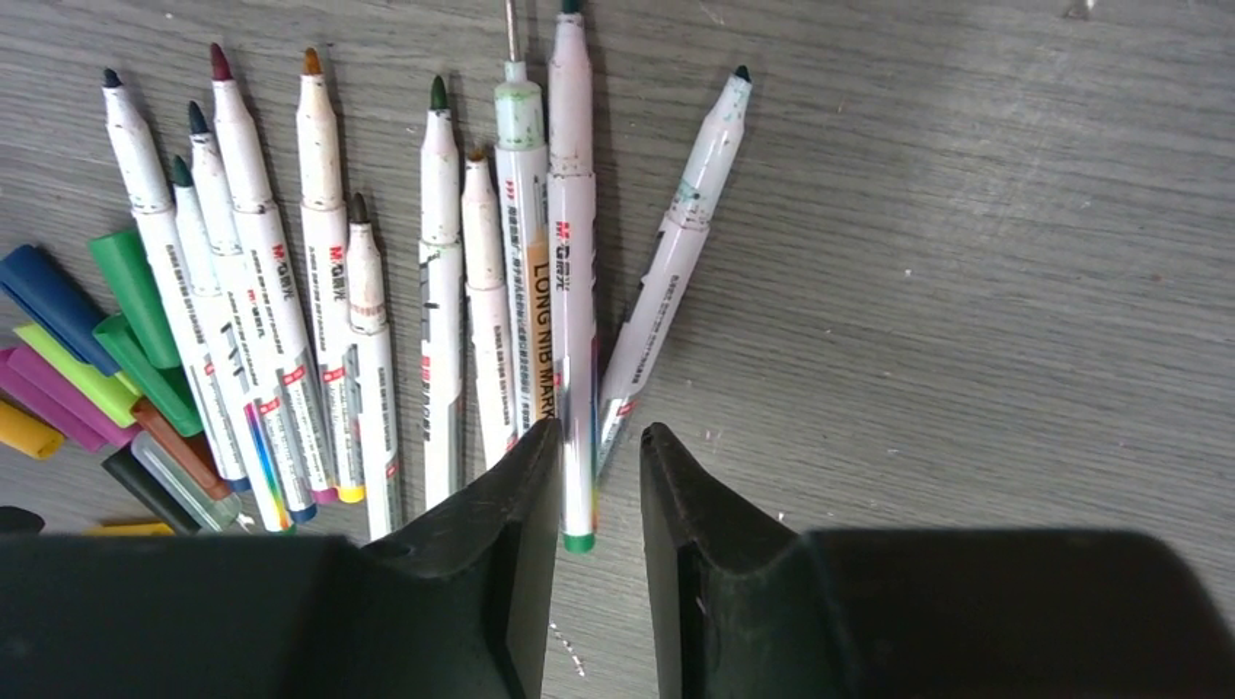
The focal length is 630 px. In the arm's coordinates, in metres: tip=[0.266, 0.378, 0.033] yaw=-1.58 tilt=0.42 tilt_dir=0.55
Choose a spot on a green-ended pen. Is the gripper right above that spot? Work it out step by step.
Green-ended pen: pixel (578, 291)
Where the gripper would land: (603, 418)
Gap right in the picture ≈ -0.006 m
Gap up in the picture ≈ 0.032 m
Picture right, in the arm's axes = (cos(yaw), sin(yaw)) = (cos(-1.58), sin(-1.58)) = (-0.009, -1.000)
Picture up, in the arm's axes = (-sin(yaw), cos(yaw)) = (1.000, -0.009)
Move = gap right × picture right + gap up × picture up = -0.006 × (-0.009, -1.000) + 0.032 × (1.000, -0.009) = (0.032, 0.006) m
Goal = tip + move = (0.266, 0.378) + (0.032, 0.006) = (0.298, 0.384) m
Distance to move = √(0.032² + 0.006²) = 0.033 m
Lined up (within 0.02 m)? 0.033 ≥ 0.02, so no
